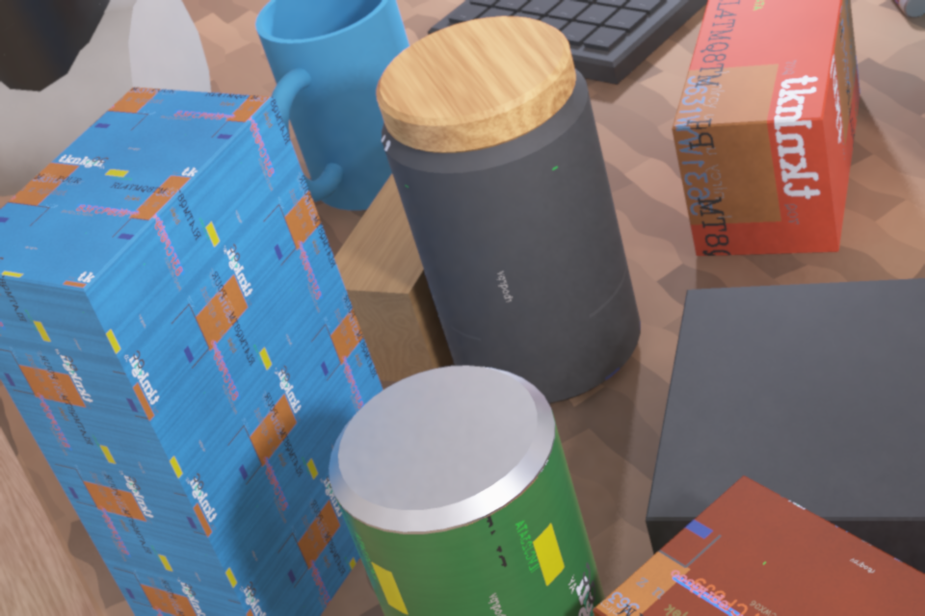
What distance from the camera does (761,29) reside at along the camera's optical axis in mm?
675

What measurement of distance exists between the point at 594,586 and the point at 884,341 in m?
0.139

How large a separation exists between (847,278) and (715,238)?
5.9 cm

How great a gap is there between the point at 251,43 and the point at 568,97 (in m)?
0.428

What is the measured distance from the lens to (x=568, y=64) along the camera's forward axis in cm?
55.5

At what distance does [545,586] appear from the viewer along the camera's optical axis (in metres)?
0.441

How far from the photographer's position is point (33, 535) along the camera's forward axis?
5.475 feet

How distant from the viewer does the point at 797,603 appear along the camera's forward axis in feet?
1.375

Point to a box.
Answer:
(769, 126)

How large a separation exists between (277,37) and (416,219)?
21.4cm

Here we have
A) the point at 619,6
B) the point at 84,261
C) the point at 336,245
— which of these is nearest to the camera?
the point at 84,261

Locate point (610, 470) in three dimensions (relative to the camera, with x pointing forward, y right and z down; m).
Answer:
(0.585, 0.056, 0.061)

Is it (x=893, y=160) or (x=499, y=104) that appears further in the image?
(x=893, y=160)

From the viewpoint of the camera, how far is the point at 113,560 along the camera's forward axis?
0.546 metres

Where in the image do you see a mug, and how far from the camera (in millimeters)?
[333,89], 724 millimeters

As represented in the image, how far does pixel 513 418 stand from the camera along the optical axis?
1.431 feet

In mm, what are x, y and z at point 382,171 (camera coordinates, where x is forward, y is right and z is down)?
(754, -39, -66)

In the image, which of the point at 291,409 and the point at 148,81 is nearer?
the point at 291,409

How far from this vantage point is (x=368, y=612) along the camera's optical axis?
559mm
